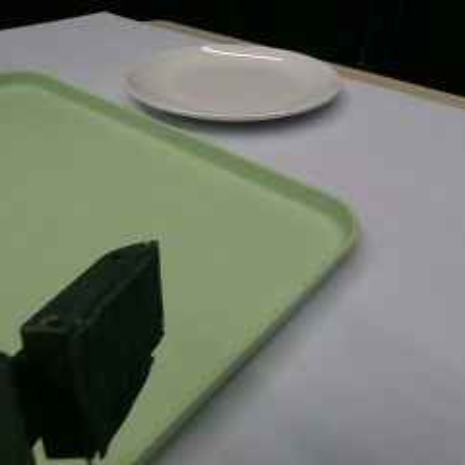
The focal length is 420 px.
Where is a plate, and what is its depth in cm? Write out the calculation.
Position in the image: (235, 82)
Opposite edges: (128, 83), (341, 83)
Span in pixels = 341 - 128 = 213 px
Actual span: about 19.7 cm
Depth = focal length * actual span / span in pixels = 420 * 19.7 / 213 = 38.8 cm
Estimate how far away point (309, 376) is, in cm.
17.9
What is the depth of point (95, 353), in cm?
6.3
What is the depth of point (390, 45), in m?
1.47
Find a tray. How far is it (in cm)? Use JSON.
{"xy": [328, 219], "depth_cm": 24.8}
